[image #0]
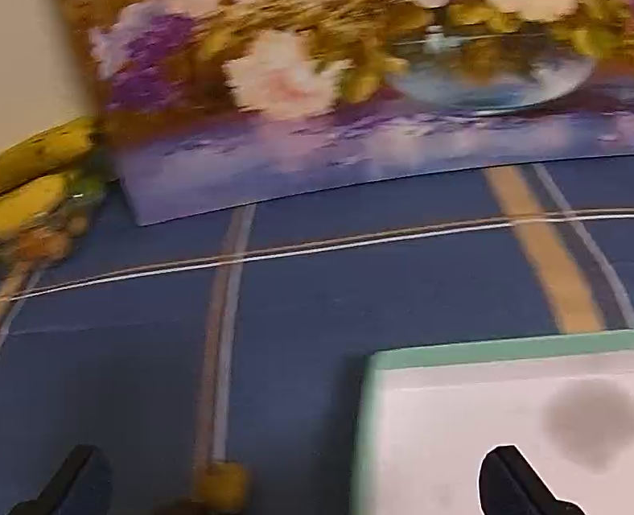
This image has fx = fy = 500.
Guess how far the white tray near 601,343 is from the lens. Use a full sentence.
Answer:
The depth of the white tray near 601,343 is 21.1 cm.
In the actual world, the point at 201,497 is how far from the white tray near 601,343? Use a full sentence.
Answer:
A straight line from the point at 201,497 to the white tray near 601,343 would be 20.7 cm long.
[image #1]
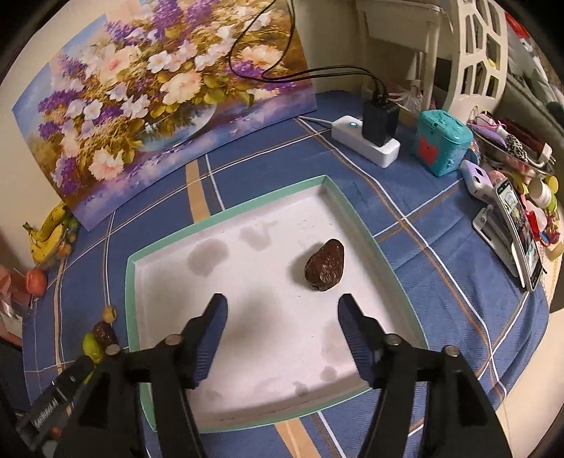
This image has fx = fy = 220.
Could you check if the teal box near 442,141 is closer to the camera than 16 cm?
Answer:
no
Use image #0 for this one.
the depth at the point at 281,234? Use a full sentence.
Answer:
Looking through the camera, the point at 281,234 is about 35.4 cm away.
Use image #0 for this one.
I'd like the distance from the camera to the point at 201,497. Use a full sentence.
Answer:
The camera depth at the point at 201,497 is 20.5 cm.
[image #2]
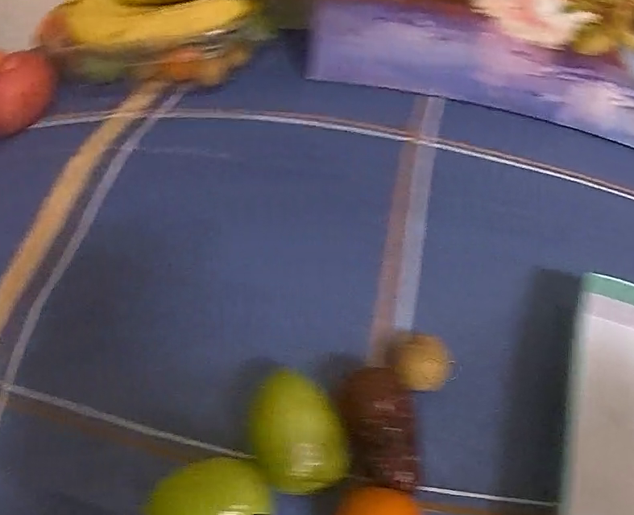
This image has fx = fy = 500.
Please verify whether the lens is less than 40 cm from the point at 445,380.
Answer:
yes
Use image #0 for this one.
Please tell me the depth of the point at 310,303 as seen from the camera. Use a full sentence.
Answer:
The camera depth at the point at 310,303 is 29.7 cm.
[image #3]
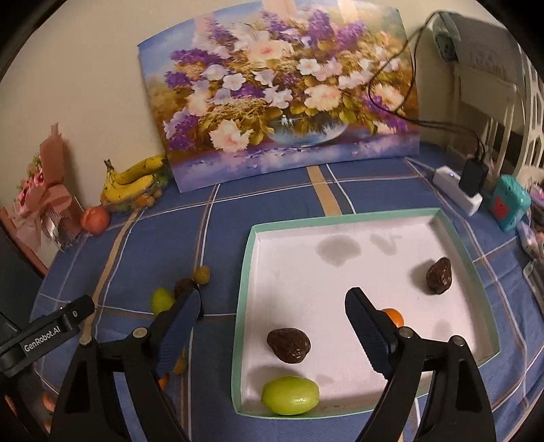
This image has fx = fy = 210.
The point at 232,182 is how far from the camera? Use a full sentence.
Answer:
The estimated depth of the point at 232,182 from the camera is 43.0 cm.
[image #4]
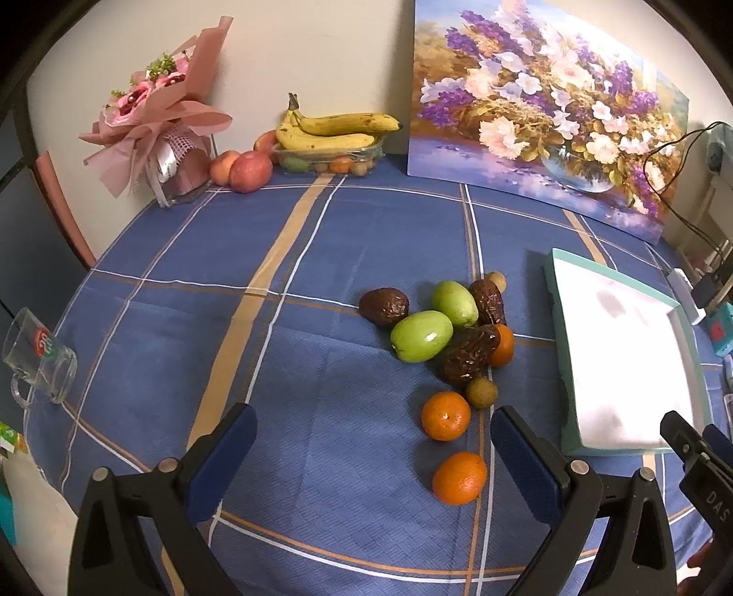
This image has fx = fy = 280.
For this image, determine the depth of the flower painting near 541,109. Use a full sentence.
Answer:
The depth of the flower painting near 541,109 is 28.6 cm.
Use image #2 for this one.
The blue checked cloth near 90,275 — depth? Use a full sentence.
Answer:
The range from the camera to the blue checked cloth near 90,275 is 26.1 cm.
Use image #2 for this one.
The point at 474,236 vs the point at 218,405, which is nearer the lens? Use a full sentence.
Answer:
Of the point at 474,236 and the point at 218,405, nearest the camera position is the point at 218,405.
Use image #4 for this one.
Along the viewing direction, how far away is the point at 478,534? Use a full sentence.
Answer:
The range from the camera to the point at 478,534 is 14.7 cm.
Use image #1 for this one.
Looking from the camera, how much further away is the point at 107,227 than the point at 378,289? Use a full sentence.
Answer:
Measured from the camera, the point at 107,227 sits behind the point at 378,289 by 13.0 cm.
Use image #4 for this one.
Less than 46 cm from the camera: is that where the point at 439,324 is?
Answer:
yes
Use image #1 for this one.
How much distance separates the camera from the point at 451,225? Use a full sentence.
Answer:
The range from the camera to the point at 451,225 is 22.0 cm.
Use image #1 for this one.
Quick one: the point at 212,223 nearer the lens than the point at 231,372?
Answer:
no
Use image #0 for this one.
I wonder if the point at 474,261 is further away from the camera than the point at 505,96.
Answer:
no
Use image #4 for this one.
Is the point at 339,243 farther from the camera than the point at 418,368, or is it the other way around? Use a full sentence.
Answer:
Between the point at 339,243 and the point at 418,368, the one lying at greater depth is the point at 339,243.
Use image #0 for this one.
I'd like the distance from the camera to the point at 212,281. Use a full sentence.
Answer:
The camera is separated from the point at 212,281 by 33.0 cm.
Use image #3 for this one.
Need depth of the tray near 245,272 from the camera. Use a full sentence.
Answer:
From the lens, the tray near 245,272 is about 23.7 cm away.
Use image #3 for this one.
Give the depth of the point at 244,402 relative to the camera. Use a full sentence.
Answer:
The point at 244,402 is at a depth of 15.1 cm.
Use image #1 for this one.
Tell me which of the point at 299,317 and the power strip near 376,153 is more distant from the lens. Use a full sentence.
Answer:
Given the point at 299,317 and the power strip near 376,153, the farther one from the lens is the power strip near 376,153.
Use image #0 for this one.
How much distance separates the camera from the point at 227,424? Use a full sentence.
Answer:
The distance between the lens and the point at 227,424 is 24.6 cm.
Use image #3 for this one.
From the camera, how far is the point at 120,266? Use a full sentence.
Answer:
The range from the camera to the point at 120,266 is 31.8 cm.
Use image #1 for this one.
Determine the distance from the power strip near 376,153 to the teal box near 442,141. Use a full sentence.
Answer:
The power strip near 376,153 and the teal box near 442,141 sit about 10.7 cm from each other.
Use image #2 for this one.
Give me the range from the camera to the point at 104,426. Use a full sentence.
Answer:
The estimated depth of the point at 104,426 from the camera is 20.5 cm.
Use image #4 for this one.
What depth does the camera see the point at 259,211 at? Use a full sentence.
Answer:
The point at 259,211 is at a depth of 36.3 cm.
